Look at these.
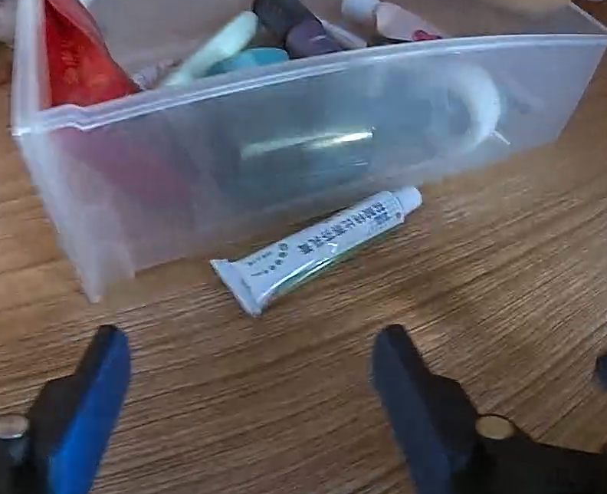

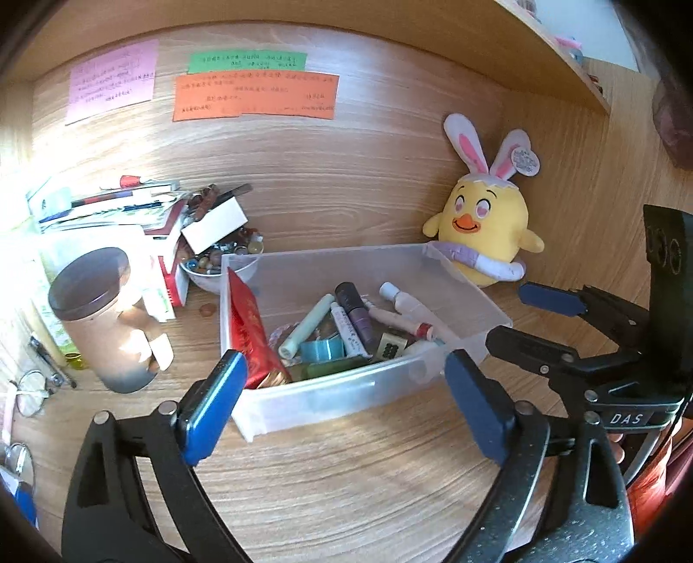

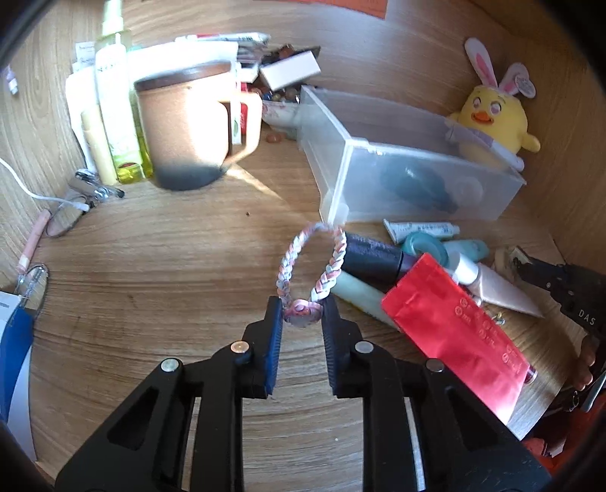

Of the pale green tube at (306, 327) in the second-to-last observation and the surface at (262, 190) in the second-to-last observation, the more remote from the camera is the surface at (262, 190) in the second-to-last observation.
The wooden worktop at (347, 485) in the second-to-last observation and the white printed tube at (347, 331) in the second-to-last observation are 15 cm apart.
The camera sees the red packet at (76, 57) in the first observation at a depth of 14 cm.
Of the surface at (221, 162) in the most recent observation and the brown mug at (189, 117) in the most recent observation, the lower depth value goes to the brown mug at (189, 117) in the most recent observation.
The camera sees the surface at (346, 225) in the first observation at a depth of 17 cm.
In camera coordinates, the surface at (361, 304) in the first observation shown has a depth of 17 cm.
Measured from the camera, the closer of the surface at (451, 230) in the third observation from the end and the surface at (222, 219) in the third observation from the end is the surface at (222, 219) in the third observation from the end.
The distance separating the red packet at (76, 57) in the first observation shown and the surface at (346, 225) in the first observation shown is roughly 11 cm.
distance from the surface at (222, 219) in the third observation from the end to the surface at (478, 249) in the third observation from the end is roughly 11 cm
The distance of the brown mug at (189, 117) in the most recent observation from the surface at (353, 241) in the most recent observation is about 15 cm.
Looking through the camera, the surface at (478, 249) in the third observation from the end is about 19 cm away.
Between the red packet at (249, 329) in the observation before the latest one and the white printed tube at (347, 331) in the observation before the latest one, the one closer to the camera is the red packet.
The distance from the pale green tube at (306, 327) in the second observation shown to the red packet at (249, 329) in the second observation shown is 7 cm.
